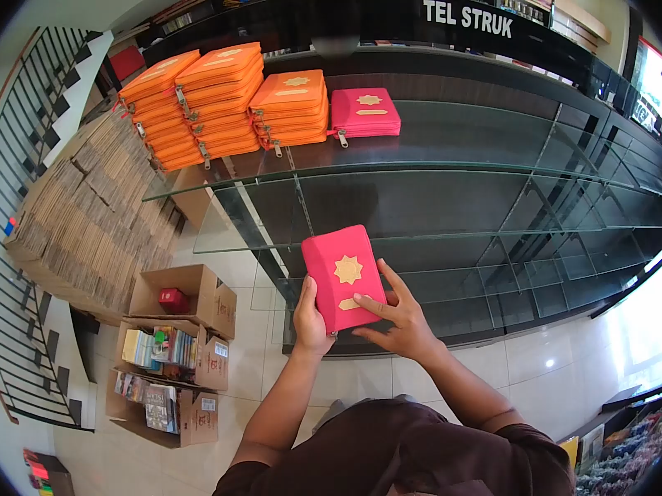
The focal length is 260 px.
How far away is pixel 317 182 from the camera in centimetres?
68.6

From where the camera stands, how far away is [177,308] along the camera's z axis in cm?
165.1

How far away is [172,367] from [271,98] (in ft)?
5.836

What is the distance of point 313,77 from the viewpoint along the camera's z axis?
358mm

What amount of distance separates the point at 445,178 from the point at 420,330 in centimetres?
49.5

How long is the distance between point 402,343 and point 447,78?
509 mm

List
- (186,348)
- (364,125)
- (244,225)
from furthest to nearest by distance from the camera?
(186,348), (244,225), (364,125)

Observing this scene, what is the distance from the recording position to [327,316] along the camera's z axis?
382mm

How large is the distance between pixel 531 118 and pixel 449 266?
29.86 inches

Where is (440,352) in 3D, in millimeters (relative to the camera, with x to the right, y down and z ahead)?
(174, 166, 355)

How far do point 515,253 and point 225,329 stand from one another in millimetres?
1721

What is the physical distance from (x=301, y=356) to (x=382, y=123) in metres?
0.379

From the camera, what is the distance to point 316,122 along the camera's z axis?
1.133 feet

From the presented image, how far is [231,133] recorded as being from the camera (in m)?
0.355

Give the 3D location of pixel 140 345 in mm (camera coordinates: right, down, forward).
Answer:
(-1161, 599, 1152)

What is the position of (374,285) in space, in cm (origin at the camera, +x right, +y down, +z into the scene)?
(6.6, 5.7, 38.2)

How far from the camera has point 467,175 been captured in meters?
0.645

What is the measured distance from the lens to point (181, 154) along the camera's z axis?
37.1 cm

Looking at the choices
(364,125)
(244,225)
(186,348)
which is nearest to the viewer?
(364,125)

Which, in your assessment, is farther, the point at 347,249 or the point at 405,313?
the point at 347,249

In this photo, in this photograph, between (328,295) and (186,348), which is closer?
(328,295)

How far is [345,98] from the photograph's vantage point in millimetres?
404

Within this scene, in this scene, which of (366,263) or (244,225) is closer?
(366,263)
